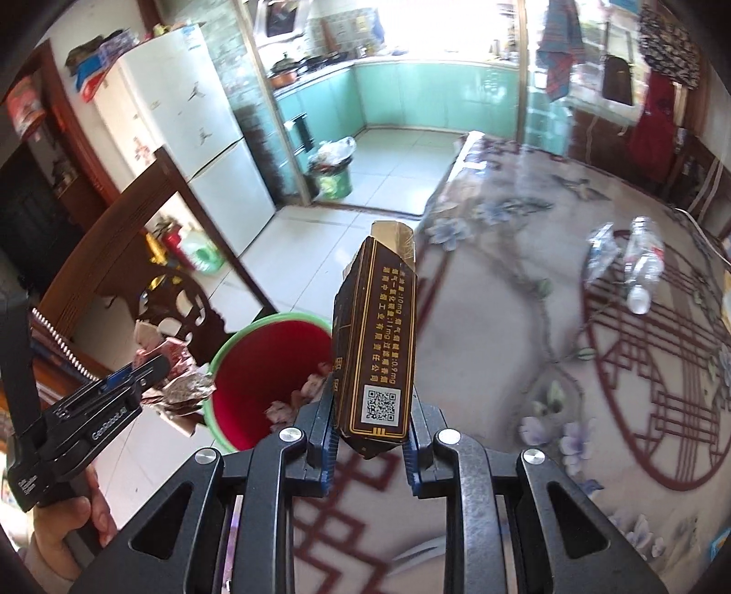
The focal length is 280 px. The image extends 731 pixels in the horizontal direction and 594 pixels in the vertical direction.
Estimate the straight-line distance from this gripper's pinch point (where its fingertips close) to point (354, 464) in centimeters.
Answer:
14.2

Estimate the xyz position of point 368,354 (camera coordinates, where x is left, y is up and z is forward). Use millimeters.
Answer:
(-1, -14, 86)

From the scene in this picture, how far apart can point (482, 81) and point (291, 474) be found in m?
2.610

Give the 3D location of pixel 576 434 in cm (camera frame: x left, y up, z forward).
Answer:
(-20.3, -12.0, 19.6)

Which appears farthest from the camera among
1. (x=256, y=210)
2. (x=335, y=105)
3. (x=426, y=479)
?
(x=335, y=105)

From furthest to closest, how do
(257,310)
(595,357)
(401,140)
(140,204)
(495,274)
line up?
(401,140), (257,310), (140,204), (495,274), (595,357)

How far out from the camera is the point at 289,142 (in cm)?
139.3

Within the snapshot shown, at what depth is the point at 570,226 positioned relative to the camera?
0.339m

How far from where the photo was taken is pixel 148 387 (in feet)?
0.523

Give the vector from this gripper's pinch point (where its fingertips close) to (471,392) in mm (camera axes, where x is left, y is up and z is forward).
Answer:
(-98, -41, 116)

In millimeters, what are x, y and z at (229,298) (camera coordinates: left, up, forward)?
(753, 64, 1425)

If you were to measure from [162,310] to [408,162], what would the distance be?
6.382 ft

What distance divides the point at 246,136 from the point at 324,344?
5.526ft

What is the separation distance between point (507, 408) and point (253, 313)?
4.264 ft

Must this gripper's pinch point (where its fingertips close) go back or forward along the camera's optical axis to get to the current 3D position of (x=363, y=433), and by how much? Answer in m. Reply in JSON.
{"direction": "back", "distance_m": 0.053}

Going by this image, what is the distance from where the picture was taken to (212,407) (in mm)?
361

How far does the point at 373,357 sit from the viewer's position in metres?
0.086

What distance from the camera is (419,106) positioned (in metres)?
2.029

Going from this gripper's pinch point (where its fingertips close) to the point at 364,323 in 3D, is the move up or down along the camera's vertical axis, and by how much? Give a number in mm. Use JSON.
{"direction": "up", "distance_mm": 32}

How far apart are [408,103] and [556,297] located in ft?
8.373

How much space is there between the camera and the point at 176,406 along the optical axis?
0.178m

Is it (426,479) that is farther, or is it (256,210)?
(256,210)

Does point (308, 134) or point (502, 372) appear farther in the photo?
point (308, 134)

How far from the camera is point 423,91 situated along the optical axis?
1.878 metres

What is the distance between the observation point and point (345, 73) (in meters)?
1.796

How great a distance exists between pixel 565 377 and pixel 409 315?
242mm

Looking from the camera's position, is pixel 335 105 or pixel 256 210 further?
pixel 335 105
